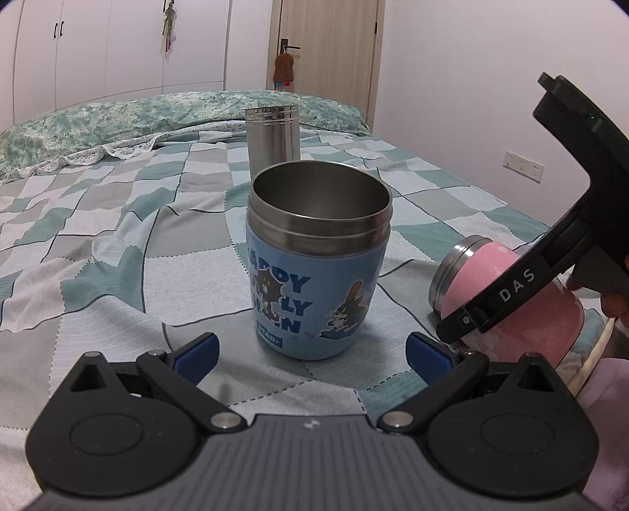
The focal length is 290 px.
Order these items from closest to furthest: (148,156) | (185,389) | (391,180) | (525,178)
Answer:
(185,389) → (391,180) → (148,156) → (525,178)

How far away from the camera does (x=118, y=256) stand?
0.841 feet

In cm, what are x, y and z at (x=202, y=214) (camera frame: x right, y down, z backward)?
(-14.8, -6.3, -37.2)

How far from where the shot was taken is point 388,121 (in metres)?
2.119

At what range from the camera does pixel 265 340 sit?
19.4 centimetres

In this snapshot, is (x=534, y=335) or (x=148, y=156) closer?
(x=534, y=335)

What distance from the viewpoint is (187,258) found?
28.2cm

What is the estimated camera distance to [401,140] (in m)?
2.052

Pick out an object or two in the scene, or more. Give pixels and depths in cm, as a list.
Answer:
- blue cartoon cup (319,260): 13.6 cm
- plain steel tumbler (272,138): 30.5 cm
- pink cup (532,321): 13.6 cm

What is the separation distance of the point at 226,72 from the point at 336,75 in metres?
0.840

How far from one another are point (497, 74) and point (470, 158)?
22.34 inches

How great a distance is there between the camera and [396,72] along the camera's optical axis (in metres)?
1.884

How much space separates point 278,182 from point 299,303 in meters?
0.075

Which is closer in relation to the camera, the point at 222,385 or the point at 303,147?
the point at 222,385

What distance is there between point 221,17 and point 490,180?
6.646ft

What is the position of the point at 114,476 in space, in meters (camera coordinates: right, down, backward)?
(-0.037, 0.040, -0.034)

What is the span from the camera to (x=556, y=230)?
103 mm

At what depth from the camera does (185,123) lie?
77.3 centimetres
